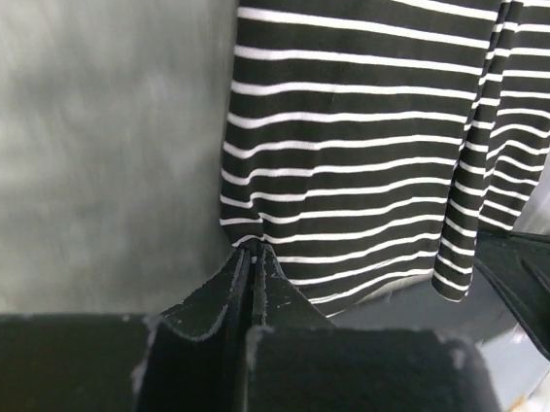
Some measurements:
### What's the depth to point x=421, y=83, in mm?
148 millimetres.

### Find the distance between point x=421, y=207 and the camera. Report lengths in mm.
187 millimetres.

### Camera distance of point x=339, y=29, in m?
0.120 metres.

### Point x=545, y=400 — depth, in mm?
754 millimetres.

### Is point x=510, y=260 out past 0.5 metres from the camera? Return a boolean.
False

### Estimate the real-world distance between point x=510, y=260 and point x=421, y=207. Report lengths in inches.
3.2 inches.

